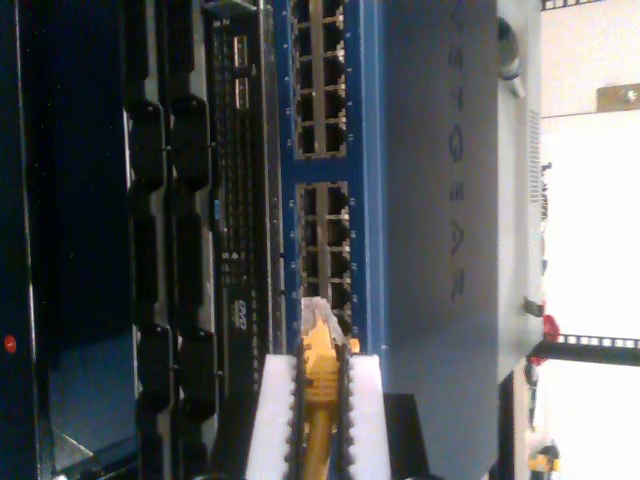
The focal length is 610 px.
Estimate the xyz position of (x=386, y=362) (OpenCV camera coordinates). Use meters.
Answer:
(0.027, 0.057, 0.280)

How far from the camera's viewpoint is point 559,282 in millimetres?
2996

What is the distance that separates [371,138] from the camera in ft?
0.872

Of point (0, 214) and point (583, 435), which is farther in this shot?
point (583, 435)

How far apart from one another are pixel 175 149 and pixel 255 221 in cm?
5.7

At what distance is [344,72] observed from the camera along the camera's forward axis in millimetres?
262

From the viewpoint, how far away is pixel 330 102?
0.266m

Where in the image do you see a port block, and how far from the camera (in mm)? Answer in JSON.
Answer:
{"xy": [322, 255], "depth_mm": 273}

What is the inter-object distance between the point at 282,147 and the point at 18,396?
24.7cm

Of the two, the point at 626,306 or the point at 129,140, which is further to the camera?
the point at 626,306

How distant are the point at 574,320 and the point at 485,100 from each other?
2.781 meters

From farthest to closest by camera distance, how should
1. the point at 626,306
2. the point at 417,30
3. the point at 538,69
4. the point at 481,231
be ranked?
the point at 626,306 → the point at 538,69 → the point at 481,231 → the point at 417,30

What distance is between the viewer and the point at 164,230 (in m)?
0.301

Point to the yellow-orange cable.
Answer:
(320, 401)

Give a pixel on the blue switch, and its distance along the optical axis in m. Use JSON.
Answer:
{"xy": [450, 200], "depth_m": 0.354}

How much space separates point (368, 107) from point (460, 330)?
0.561 feet

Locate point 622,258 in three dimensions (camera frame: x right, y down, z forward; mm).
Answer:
(1398, 100, 2906)

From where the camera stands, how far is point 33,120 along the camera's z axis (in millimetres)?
382

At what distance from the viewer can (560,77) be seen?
3.360 meters

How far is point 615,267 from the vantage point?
2909 millimetres
